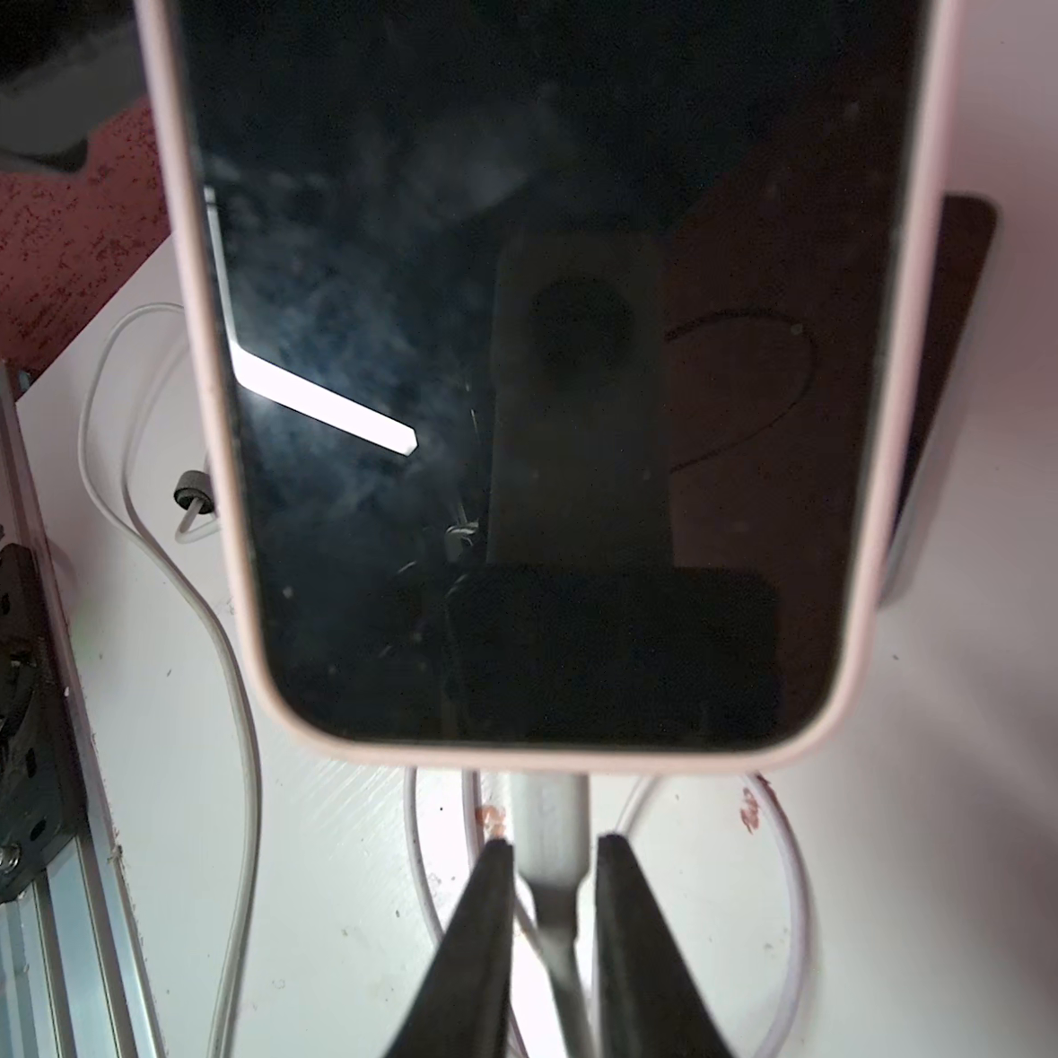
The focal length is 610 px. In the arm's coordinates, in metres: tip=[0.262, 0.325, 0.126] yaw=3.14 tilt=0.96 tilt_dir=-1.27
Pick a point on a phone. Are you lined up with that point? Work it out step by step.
Phone: pixel (554, 240)
Where the gripper would land, going straight down: (550, 874)
Error right in the picture ≈ 0.026 m
Error up in the picture ≈ 0.053 m
Picture right, in the arm's axes = (cos(yaw), sin(yaw)) = (cos(3.14), sin(3.14)) = (-1.000, 0.002)
Picture up, in the arm's axes = (-sin(yaw), cos(yaw)) = (-0.002, -1.000)
Move = error right × picture right + error up × picture up = 0.026 × (-1.000, 0.002) + 0.053 × (-0.002, -1.000) = (-0.026, -0.053) m
Goal = tip + move = (0.262, 0.325) + (-0.026, -0.053) = (0.236, 0.272) m
Length of the move = √((-0.026)² + (-0.053)²) = 0.059 m
Lined up (within 0.02 m)? 0.059 ≥ 0.02, so no
